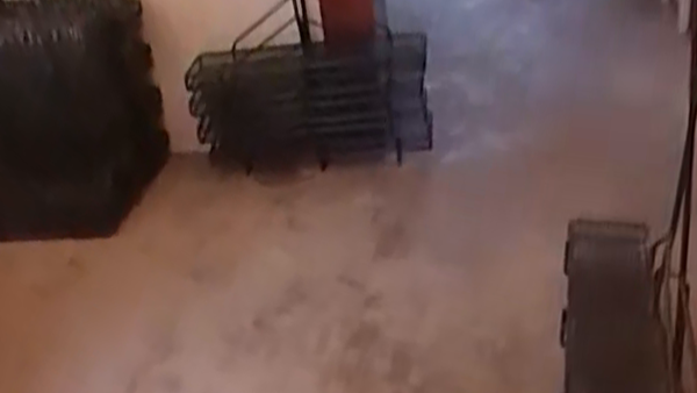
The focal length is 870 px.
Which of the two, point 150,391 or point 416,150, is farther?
point 416,150

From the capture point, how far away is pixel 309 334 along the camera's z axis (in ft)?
5.703

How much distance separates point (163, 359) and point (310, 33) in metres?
1.181

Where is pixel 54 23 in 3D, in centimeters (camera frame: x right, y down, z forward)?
(-82.1, -48.0, 244.9)

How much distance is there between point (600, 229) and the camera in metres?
1.671

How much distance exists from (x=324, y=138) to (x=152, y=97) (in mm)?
554

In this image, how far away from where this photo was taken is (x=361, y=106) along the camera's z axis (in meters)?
2.399

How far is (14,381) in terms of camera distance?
5.822ft

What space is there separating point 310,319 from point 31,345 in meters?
0.630

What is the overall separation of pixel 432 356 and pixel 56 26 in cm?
147.2

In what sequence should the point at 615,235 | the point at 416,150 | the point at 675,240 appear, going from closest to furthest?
the point at 675,240 → the point at 615,235 → the point at 416,150

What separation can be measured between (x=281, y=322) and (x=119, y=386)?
13.61 inches

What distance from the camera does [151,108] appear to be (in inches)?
102.23

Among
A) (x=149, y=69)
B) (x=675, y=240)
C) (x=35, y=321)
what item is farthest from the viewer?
(x=149, y=69)

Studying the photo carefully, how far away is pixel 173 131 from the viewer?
2.702 metres

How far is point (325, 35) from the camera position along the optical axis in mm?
2583

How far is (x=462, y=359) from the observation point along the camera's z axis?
1.567m

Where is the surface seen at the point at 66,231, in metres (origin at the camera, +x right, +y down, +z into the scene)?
(-0.720, 0.091, 2.227)

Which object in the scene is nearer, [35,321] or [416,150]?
[35,321]

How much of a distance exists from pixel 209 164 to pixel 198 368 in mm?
1169

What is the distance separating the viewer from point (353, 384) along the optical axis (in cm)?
158.8

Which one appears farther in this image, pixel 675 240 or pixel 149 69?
pixel 149 69

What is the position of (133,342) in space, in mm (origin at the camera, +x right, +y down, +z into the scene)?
(-505, 342, 2032)
